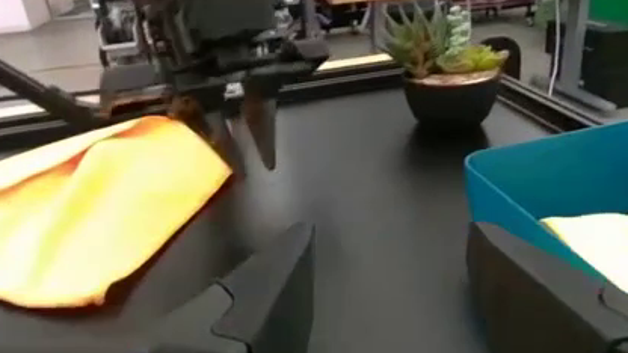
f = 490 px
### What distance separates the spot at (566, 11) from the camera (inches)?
About 101.0 in from the camera.

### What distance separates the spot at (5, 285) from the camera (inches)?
About 12.9 in from the camera.

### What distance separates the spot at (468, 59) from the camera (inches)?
About 18.3 in from the camera.

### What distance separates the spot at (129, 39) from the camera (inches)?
About 80.0 in from the camera.

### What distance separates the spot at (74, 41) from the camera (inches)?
About 176.6 in from the camera.

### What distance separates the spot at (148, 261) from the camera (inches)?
About 13.9 in from the camera.

